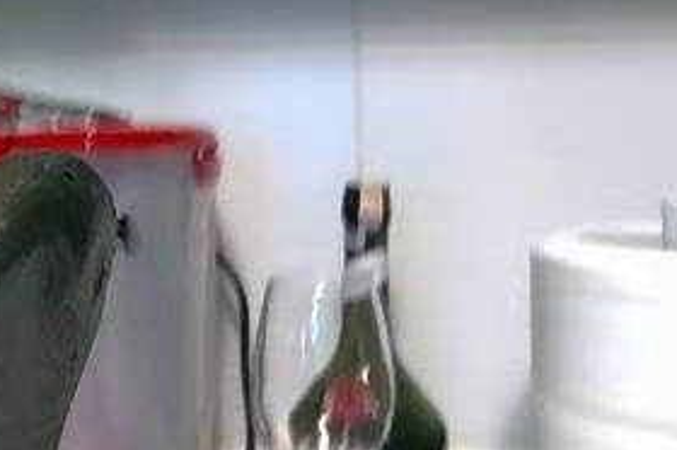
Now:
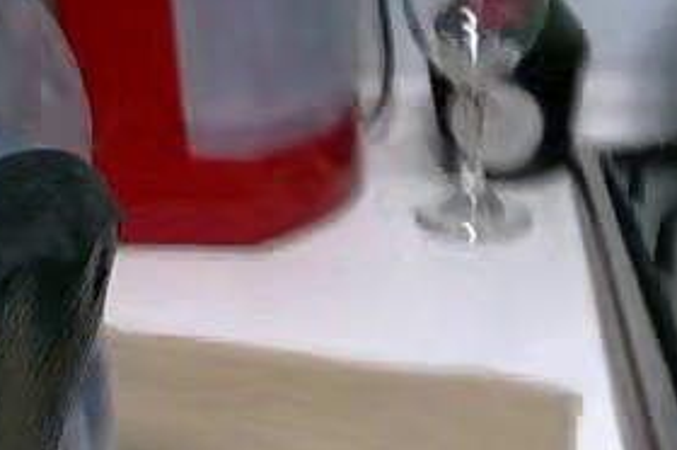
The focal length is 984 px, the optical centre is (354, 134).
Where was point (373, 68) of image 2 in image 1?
[236, 437]
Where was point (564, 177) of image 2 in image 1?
out of view
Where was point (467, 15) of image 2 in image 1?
[320, 412]
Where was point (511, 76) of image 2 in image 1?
out of view
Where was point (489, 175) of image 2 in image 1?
out of view
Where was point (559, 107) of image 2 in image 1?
out of view
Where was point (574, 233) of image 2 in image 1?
out of view
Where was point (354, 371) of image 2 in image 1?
out of view
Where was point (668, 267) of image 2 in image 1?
out of view
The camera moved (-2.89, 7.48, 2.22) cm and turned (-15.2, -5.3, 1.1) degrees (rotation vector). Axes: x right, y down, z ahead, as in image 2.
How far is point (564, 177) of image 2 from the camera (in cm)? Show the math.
Match in image 1: out of view, so can't triangulate
Estimated depth ~ 59.4 cm
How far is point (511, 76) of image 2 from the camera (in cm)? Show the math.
Match in image 1: out of view, so can't triangulate
Estimated depth ~ 55.0 cm
